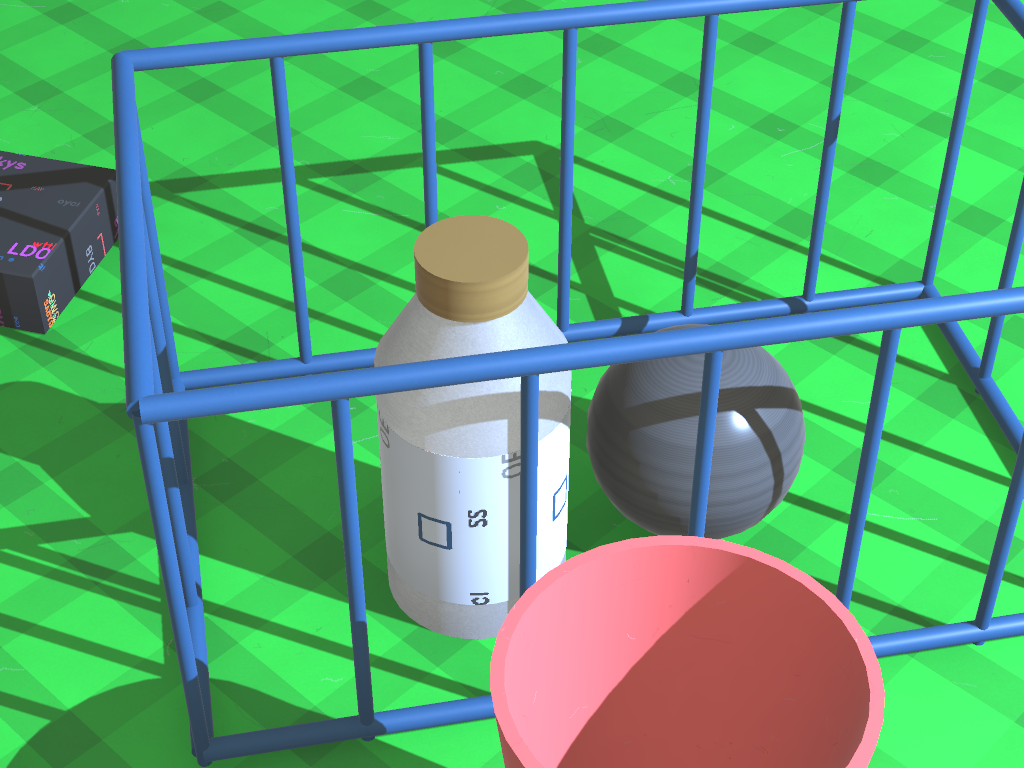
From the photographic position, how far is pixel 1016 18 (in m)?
0.534

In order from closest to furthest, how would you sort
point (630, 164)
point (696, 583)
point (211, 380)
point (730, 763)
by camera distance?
point (696, 583) < point (730, 763) < point (211, 380) < point (630, 164)

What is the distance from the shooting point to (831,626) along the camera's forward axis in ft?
1.249

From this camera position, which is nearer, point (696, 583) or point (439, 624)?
point (696, 583)

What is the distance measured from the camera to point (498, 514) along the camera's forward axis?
1.585 ft

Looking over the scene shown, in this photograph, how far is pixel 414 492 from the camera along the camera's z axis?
0.484m

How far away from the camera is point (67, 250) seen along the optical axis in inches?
24.73

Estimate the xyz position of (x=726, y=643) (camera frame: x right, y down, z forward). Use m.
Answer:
(0.050, 0.060, 0.407)

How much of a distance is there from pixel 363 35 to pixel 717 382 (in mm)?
172

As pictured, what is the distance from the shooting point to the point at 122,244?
443mm

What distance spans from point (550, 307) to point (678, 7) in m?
0.137

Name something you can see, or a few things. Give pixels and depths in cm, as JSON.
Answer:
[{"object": "ball", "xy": [662, 440], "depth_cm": 50.4}]

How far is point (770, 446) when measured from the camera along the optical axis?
0.508 metres

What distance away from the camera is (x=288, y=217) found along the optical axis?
56.1 centimetres

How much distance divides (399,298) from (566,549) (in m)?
0.140

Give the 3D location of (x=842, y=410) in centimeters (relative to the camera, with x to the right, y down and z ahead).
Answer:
(11.2, 0.9, 59.3)

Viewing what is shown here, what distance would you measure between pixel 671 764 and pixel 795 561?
0.124 m

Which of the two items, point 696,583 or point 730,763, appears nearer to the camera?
point 696,583
